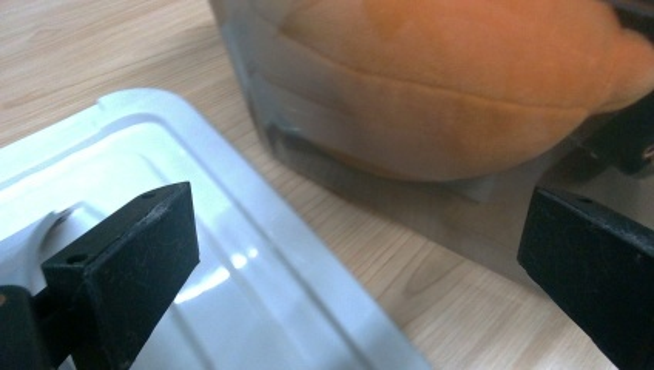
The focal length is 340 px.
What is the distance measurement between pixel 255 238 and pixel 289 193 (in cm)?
2.9

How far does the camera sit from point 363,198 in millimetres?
164

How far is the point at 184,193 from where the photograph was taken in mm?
83

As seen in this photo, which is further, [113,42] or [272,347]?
[113,42]

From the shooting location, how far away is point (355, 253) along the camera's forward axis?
154mm

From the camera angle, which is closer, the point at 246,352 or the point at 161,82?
the point at 246,352

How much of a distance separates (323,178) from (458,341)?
94 mm

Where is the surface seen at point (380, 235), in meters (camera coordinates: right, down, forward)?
(0.025, 0.024, 0.159)

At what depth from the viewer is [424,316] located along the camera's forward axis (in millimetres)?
140

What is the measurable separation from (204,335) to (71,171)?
4.48 inches

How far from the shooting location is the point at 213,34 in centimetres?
23.7

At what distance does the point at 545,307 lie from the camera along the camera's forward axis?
0.142m

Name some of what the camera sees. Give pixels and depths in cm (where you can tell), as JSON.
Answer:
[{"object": "bin", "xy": [401, 191]}, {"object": "white lid", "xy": [232, 255], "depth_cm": 15.1}, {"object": "plush toy", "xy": [463, 85]}]

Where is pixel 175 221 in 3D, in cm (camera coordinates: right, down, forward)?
(-3.6, 0.8, 7.9)

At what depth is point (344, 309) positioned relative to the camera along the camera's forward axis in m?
0.134

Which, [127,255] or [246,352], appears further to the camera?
[246,352]

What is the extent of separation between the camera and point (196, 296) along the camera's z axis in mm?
141

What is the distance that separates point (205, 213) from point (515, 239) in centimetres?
13.3
